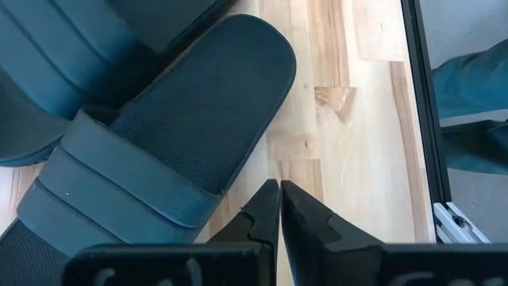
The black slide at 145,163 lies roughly sixty-nine millimetres from the fingertips.
